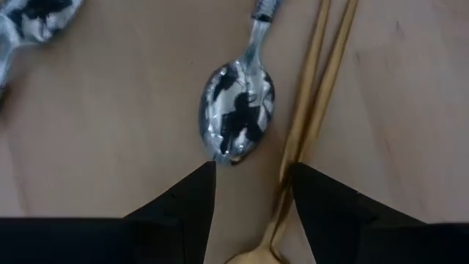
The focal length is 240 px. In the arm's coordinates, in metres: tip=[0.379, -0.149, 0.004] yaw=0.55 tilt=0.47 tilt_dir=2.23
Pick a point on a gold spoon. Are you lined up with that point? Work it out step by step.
Gold spoon: pixel (297, 155)
Spot straight below the gripper: (257, 174)
Error right in the picture ~ 0.020 m
Error up in the picture ~ 0.009 m
Picture right, in the arm's axes = (cos(yaw), sin(yaw)) = (cos(0.55), sin(0.55)) = (0.853, 0.523)
Picture up, in the arm's axes = (-sin(yaw), cos(yaw)) = (-0.523, 0.853)
Move = error right * picture right + error up * picture up = 0.020 * (0.853, 0.523) + 0.009 * (-0.523, 0.853) = (0.012, 0.018) m
New position = tip + move = (0.379, -0.149) + (0.012, 0.018) = (0.391, -0.131) m
Length of the move = sqrt(0.012**2 + 0.018**2) = 0.022 m
Lined up (within 0.02 m)? 0.022 >= 0.02, so no
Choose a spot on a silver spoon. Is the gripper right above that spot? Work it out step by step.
Silver spoon: pixel (238, 96)
Spot straight below the gripper: (257, 174)
Error right in the picture ~ -0.008 m
Error up in the picture ~ 0.037 m
Picture right, in the arm's axes = (cos(yaw), sin(yaw)) = (cos(0.55), sin(0.55)) = (0.853, 0.523)
Picture up, in the arm's axes = (-sin(yaw), cos(yaw)) = (-0.523, 0.853)
Move = error right * picture right + error up * picture up = -0.008 * (0.853, 0.523) + 0.037 * (-0.523, 0.853) = (-0.026, 0.027) m
New position = tip + move = (0.379, -0.149) + (-0.026, 0.027) = (0.353, -0.122) m
Length of the move = sqrt((-0.026)**2 + 0.027**2) = 0.037 m
Lined up (within 0.02 m)? 0.037 >= 0.02, so no
